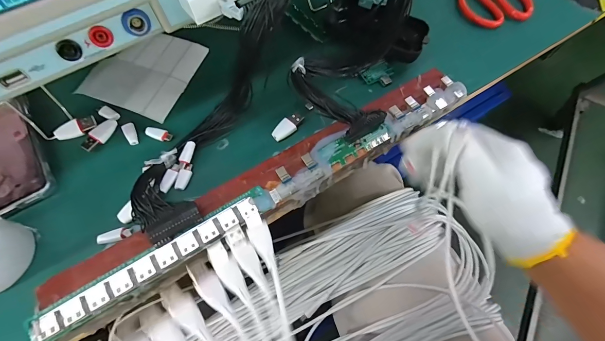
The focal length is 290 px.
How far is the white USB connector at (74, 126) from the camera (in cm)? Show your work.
Edges: (53, 134), (96, 121)
True size ≈ 4.3 cm
Size in pixels = sqrt((96 - 53)^2 + (134 - 121)^2) = 45 px
Distance from the camera = focal length * true size / size in pixels = 290 * 4.3 / 45 = 27.7 cm
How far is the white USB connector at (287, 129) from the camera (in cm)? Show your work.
Edges: (275, 140), (303, 116)
True size ≈ 3.6 cm
Size in pixels = sqrt((303 - 275)^2 + (140 - 116)^2) = 37 px
Distance from the camera = focal length * true size / size in pixels = 290 * 3.6 / 37 = 28.2 cm
